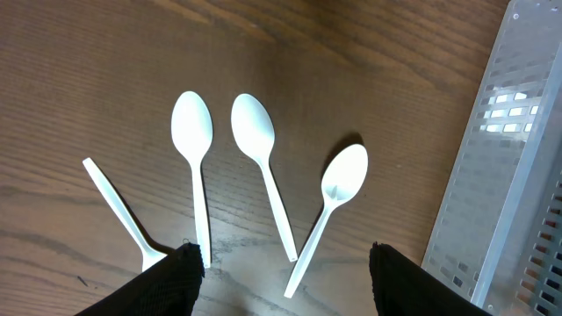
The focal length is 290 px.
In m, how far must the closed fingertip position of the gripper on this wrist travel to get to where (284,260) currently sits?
0.201

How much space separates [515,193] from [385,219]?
11.0 centimetres

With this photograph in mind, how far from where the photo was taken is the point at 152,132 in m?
0.263

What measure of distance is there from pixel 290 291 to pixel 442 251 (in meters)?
0.153

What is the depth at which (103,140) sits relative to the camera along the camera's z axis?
0.261m

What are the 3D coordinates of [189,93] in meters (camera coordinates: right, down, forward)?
(-0.086, -0.060, 0.261)

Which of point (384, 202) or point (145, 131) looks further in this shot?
point (384, 202)

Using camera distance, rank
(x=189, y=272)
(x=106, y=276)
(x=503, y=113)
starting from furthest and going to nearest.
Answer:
(x=106, y=276) → (x=503, y=113) → (x=189, y=272)

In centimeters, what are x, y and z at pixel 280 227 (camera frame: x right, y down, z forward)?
(-0.2, 6.8, 28.0)

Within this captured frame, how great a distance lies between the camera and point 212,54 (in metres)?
0.260

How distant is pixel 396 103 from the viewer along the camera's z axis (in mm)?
277

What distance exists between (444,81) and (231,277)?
0.287m

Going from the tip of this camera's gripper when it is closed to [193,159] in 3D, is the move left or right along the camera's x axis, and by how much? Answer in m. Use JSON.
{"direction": "left", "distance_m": 0.082}

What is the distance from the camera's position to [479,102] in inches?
10.90

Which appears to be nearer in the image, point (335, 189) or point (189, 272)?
point (189, 272)

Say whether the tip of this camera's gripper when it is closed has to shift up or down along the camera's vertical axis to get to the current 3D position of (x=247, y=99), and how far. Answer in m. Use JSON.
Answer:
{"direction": "up", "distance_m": 0.089}

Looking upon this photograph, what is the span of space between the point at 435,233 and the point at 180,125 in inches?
10.67

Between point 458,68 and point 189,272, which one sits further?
point 458,68

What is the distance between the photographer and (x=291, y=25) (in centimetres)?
26.3

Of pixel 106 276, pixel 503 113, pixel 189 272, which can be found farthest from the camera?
pixel 106 276

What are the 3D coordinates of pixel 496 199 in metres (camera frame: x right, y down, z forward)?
(0.169, 0.033, 0.223)

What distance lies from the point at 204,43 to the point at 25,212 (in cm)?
22.9

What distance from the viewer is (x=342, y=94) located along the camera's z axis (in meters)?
0.273

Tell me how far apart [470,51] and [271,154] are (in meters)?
0.220

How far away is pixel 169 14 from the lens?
0.254 metres

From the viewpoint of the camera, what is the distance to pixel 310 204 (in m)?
0.281

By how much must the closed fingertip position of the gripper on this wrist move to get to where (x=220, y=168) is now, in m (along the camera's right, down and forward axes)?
(-0.058, -0.025, 0.176)
